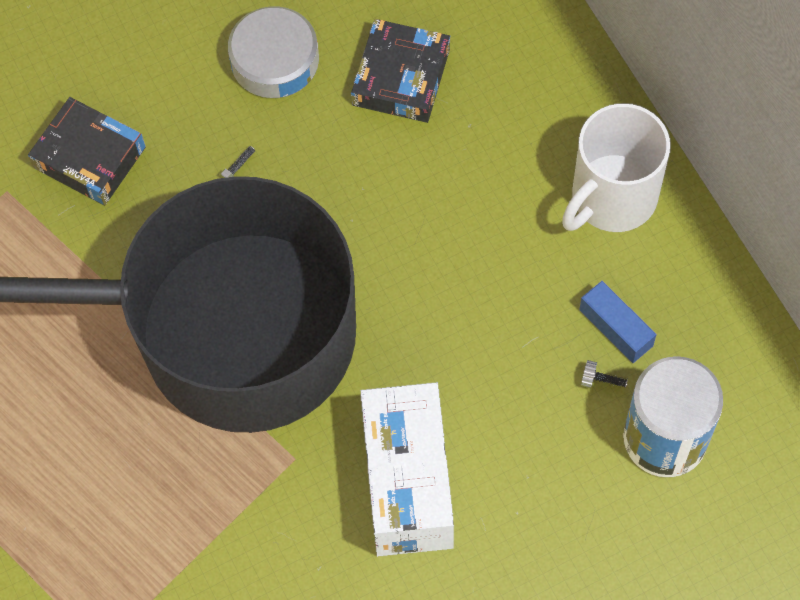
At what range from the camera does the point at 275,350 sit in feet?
5.749

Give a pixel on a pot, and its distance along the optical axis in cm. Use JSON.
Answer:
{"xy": [230, 302], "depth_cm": 177.1}

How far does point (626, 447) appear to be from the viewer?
5.594 feet

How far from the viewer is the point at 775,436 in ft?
5.630

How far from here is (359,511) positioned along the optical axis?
1.697m

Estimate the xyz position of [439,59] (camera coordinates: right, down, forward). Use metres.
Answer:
(0.037, -0.227, 1.839)

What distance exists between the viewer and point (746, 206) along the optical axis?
173.8 cm

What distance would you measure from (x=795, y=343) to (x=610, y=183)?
0.741 ft

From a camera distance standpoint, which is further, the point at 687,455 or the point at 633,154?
the point at 633,154

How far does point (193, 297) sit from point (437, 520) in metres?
0.328

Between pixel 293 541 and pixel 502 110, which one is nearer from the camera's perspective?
pixel 293 541

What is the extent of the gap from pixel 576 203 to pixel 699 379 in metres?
0.203

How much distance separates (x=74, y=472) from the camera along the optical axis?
1716mm

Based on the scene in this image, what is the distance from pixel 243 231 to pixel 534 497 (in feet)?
1.191

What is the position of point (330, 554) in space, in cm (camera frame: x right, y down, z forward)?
(-6.0, 22.0, 168.3)

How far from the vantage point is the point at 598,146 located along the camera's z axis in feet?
5.894

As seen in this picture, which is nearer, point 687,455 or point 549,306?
point 687,455

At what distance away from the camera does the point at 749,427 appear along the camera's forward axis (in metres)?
1.720
